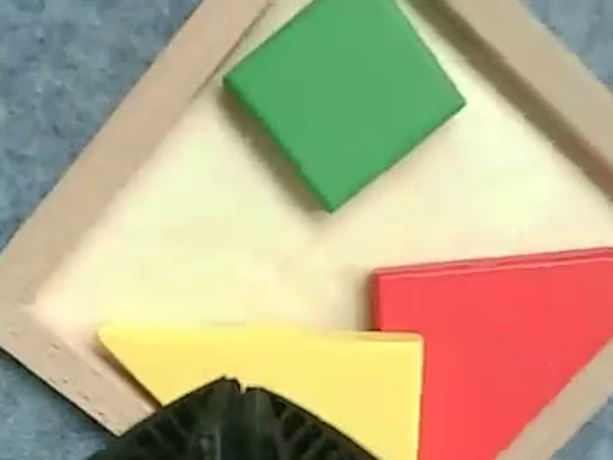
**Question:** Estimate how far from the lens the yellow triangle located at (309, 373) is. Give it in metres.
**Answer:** Around 0.162 m.

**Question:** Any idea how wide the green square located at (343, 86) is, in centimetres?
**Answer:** About 3.5 cm, judging by the image.

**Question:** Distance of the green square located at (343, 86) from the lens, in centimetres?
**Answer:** It's roughly 15.5 cm from the lens.

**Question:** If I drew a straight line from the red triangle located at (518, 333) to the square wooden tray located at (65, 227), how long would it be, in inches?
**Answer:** About 3.9 in, straight-line.

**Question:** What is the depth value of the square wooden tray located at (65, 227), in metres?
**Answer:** It's about 0.166 m away.

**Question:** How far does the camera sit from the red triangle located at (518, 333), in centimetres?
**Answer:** Roughly 16.8 cm from the viewpoint.

